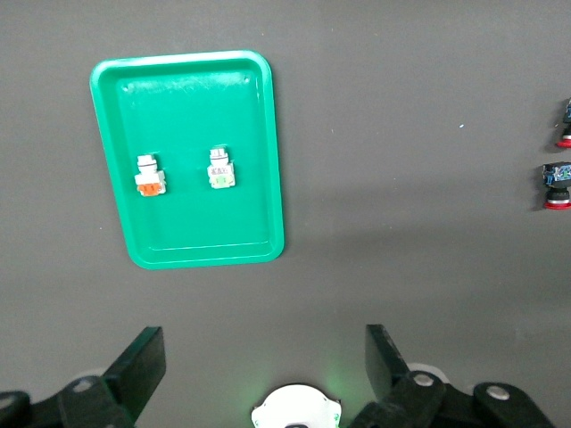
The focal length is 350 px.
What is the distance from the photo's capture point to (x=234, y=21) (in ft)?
1.64

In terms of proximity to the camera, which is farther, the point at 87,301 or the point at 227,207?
the point at 87,301

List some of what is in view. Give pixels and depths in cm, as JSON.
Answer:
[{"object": "green tray", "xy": [188, 254], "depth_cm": 59.8}, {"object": "orange cap", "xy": [150, 175], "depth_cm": 54.2}, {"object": "green cap", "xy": [220, 170], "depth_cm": 54.1}]

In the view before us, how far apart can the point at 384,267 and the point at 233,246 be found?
10.81 inches

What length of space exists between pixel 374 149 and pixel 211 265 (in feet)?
1.10

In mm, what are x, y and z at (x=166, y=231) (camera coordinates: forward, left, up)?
(599, 211, -24)

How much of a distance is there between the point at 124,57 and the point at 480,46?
53.4 centimetres

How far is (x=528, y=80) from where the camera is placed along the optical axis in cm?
53.2

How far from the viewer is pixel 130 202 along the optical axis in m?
0.56

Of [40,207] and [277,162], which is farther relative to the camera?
[40,207]

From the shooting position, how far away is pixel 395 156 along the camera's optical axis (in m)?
0.57

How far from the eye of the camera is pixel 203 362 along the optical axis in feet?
2.27

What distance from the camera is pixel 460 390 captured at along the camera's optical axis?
723mm

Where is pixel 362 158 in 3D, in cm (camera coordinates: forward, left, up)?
(56.6, -12.2, 9.8)

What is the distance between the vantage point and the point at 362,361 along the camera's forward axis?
0.70 meters

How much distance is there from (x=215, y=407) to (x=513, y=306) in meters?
0.64

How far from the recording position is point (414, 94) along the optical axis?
1.758ft

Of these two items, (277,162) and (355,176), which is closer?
(277,162)
